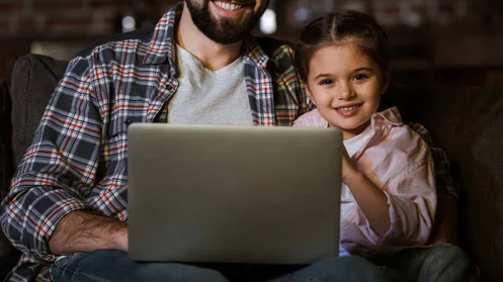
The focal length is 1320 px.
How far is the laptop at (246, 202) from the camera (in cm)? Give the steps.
Edge pixels: (128, 192), (340, 197)
Real span ~ 28.7 cm
Apparent span = sqrt((340 - 128)**2 + (197 - 192)**2) = 212 px
Distance = focal length * real span / apparent span = 1320 * 28.7 / 212 = 178.7 cm
